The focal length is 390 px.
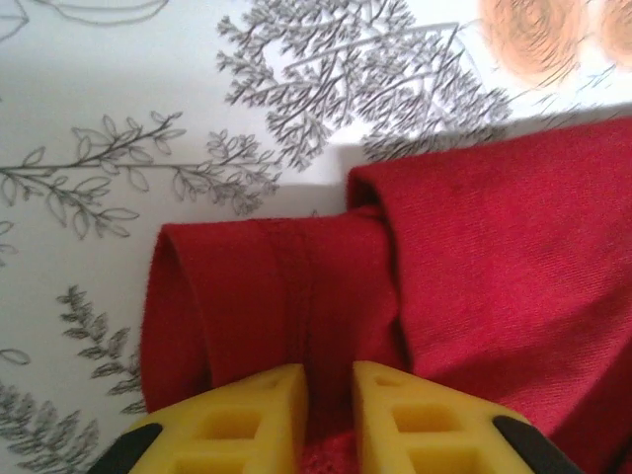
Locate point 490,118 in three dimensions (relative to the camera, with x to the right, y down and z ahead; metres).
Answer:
(0.048, -0.033, 0.107)

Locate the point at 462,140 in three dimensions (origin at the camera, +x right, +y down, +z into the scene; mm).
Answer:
(39, -26, 105)

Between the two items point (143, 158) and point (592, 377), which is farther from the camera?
point (592, 377)

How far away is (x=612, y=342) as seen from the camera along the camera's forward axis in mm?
106

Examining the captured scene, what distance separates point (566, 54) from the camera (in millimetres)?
115

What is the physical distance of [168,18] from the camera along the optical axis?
0.251 ft

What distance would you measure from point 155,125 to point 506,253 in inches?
3.39

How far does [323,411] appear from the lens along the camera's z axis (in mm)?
88

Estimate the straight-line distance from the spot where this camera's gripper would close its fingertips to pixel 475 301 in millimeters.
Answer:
41

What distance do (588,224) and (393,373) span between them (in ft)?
0.232

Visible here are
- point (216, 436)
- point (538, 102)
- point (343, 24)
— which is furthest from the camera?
point (538, 102)

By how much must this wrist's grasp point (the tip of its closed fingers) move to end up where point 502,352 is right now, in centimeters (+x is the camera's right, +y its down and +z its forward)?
(4.6, -0.4, 0.7)

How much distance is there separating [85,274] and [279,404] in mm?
46

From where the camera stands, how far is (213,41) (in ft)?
0.262

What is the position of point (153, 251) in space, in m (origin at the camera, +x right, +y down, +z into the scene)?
(-0.034, 0.003, 0.079)

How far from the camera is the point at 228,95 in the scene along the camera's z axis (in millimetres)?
82

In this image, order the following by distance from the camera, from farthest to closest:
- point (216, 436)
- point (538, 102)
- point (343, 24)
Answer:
point (538, 102), point (343, 24), point (216, 436)

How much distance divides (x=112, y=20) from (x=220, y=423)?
0.079m

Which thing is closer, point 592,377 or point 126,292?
point 126,292

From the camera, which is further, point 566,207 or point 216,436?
point 566,207

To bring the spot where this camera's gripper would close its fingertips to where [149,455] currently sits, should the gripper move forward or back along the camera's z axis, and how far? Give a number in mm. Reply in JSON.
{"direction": "back", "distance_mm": 38}

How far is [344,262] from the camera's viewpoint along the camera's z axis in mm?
84

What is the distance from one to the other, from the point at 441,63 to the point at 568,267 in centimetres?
6.4

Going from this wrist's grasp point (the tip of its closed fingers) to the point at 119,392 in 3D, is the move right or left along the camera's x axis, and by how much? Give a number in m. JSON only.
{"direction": "left", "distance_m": 0.043}

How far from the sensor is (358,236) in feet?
0.280

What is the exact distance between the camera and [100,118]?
0.074 metres

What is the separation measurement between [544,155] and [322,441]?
0.301ft
